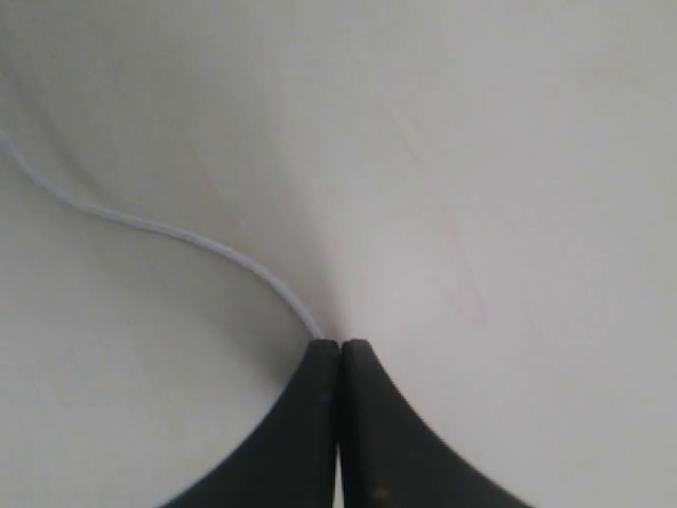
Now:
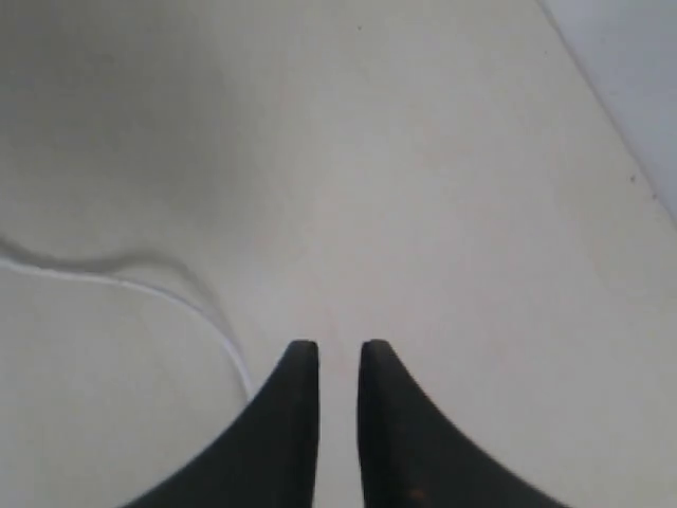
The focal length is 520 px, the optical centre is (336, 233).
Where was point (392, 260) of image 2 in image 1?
[534, 202]
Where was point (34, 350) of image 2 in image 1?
[139, 295]
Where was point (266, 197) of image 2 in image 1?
[383, 127]
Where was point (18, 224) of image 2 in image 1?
[117, 157]
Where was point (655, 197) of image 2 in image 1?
out of view
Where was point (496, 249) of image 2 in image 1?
[661, 189]
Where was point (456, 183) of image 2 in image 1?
[610, 109]
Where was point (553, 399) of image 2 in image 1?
out of view
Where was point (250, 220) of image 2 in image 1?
[366, 154]
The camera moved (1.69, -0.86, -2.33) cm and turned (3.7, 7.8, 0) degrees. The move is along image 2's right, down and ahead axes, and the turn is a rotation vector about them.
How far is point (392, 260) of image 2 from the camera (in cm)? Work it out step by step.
In image 1: (534, 202)
Lens distortion: small
With the camera's turn undone = (534, 202) rotated by (-3.7, -7.8, 0) degrees = (456, 236)
Parallax in x = 456 - 392 = 64 px
Pixels from centre = 456 - 336 = 120 px
Depth = (focal length · move right - pixels from centre · move ahead) / parallax = (520 · 1.69 - 120 · (-2.33)) / 64 = (878.8 - (-279.6)) / 64 = 1158.4 / 64 = 18.1 cm
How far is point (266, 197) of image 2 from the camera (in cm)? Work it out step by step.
In image 1: (383, 127)
Lens distortion: small
With the camera's turn undone = (383, 127) rotated by (-3.7, -7.8, 0) degrees = (312, 162)
Parallax in x = 312 - 266 = 46 px
Pixels from centre = 312 - 336 = -24 px
Depth = (focal length · move right - pixels from centre · move ahead) / parallax = (520 · 1.69 - (-24) · (-2.33)) / 46 = (878.8 - 55.92) / 46 = 822.88 / 46 = 17.9 cm
